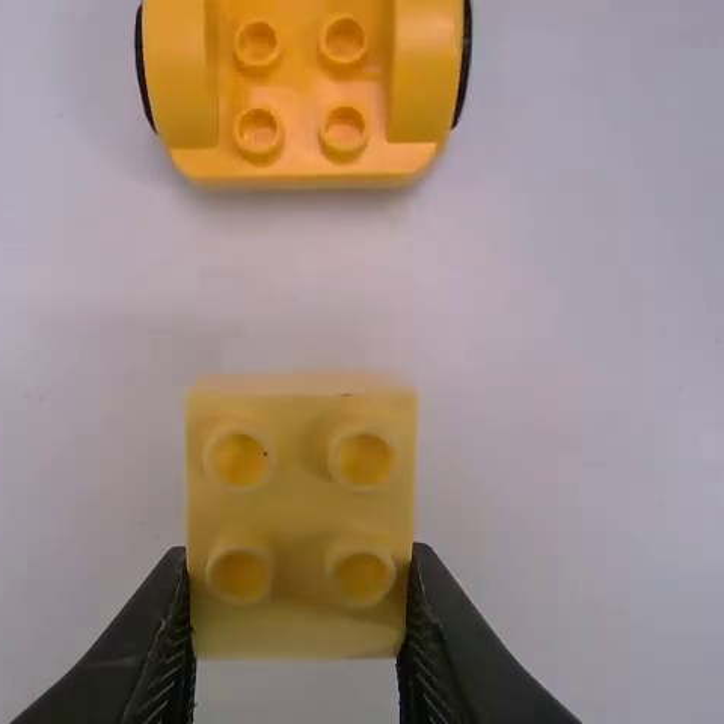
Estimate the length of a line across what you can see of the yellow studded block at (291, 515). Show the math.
Physical span ≈ 3.0 cm
Edge pixels: (187, 515), (412, 515)
Span in the image = 412 − 187 = 225 px
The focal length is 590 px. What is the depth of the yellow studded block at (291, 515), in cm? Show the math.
Distance = focal length × physical span ÷ span in the image = 590 × 3.0 ÷ 225 = 7.9 cm
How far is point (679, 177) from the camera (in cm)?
12.7
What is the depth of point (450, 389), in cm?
13.1
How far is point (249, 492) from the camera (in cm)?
7.9
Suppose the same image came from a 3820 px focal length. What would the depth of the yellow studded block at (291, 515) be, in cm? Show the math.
Distance = focal length × physical span ÷ span in the image = 3820 × 3.0 ÷ 225 = 50.9 cm
